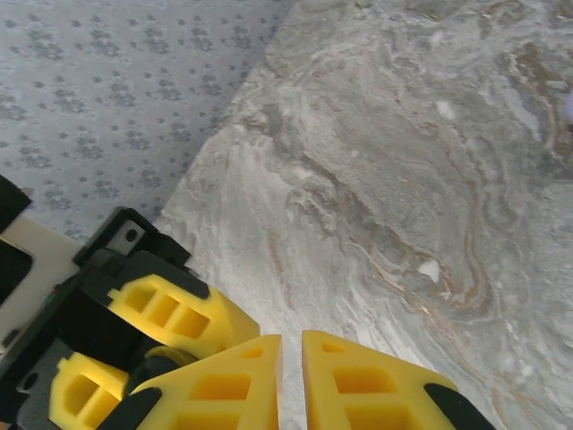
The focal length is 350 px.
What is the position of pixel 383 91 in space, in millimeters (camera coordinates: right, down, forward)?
(124, -159, 450)

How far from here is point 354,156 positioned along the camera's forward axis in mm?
439

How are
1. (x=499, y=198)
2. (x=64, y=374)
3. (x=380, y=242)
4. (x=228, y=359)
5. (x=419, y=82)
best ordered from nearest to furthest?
(x=228, y=359), (x=64, y=374), (x=499, y=198), (x=380, y=242), (x=419, y=82)

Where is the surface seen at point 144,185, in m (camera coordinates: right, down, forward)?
(-0.301, -0.062, 0.733)

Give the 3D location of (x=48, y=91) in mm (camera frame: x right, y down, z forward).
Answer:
(-398, -206, 576)

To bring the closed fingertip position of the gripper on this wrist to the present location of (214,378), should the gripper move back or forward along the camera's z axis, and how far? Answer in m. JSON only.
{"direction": "back", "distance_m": 0.022}

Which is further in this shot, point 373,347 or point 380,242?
point 380,242

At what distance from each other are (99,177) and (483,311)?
2.207 ft

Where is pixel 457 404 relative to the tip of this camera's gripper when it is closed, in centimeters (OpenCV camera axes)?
(2.7, -0.5, -3.7)

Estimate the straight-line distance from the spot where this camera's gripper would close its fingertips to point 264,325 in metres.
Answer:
0.352

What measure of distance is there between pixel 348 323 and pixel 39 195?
0.599 metres

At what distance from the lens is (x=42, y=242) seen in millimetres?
151

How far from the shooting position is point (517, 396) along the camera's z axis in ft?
0.827

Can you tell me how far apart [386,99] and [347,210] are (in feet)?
0.502

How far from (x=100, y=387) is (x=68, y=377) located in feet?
0.041

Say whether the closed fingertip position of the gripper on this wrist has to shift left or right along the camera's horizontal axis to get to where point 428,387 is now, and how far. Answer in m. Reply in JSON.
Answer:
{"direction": "right", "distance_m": 0.024}

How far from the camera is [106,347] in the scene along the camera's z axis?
0.482ft

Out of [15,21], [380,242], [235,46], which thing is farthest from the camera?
[235,46]

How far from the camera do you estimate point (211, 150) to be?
2.229ft

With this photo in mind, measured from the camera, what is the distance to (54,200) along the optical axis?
0.647 metres

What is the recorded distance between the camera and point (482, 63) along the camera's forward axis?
0.373 meters

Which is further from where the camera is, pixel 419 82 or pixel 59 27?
pixel 59 27

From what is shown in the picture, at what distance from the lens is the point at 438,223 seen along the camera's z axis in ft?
1.112

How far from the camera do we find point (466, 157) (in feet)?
1.133

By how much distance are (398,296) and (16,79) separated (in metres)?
0.646

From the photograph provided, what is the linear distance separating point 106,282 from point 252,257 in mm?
356

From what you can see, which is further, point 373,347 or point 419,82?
point 419,82
